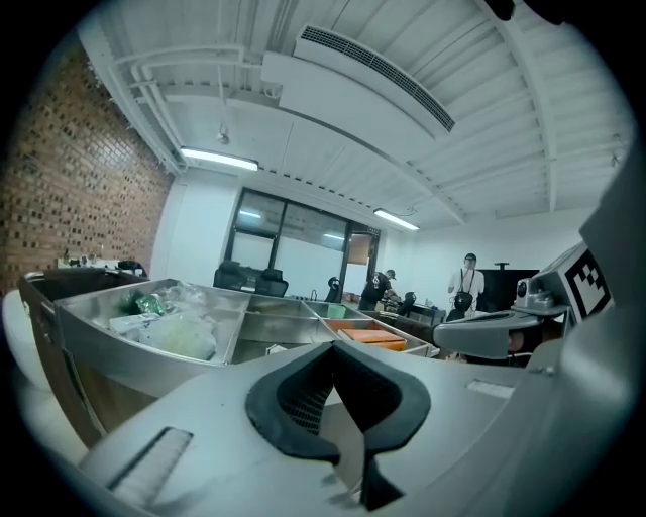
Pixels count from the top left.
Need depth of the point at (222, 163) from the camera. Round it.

217 cm

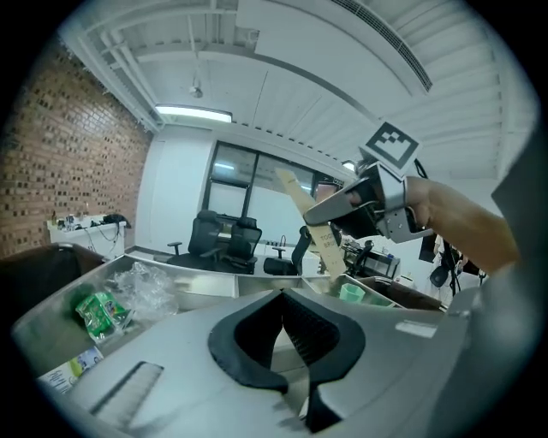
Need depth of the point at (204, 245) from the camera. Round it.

171 cm

